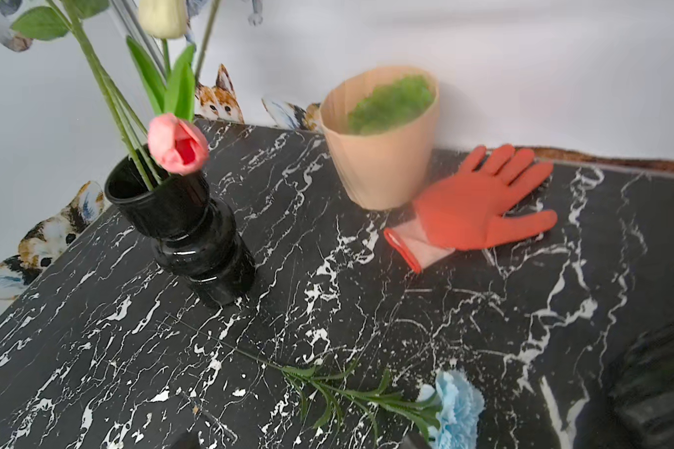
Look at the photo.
[request] Spin the picture half a turn in its own plane. Which side of the red glove is the black vase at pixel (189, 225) on then, left or right?
[reply] right
[request] If horizontal pixel positions are counted from the image's left edge, is the red glove's value smaller or larger than the gripper's?
[reply] larger
[request] On which side of the black vase, left or right as the camera sees it, should a brace go so it doesn't tip when the gripper pushes it sideways?
[reply] left
[request] In a camera frame with z pointing forward, is the z-offset from the pink rose at pixel (176, 141) to the black vase negative or positive?
[reply] positive
[request] Which way, left or right, should a helper shove the pink rose at pixel (176, 141), as seen by the camera, so the gap between it and the gripper grows?
[reply] left
[request] In the camera's view, shifting the gripper which way, left or right, would narrow the sideways gap to the pink rose at pixel (176, 141)?
[reply] left
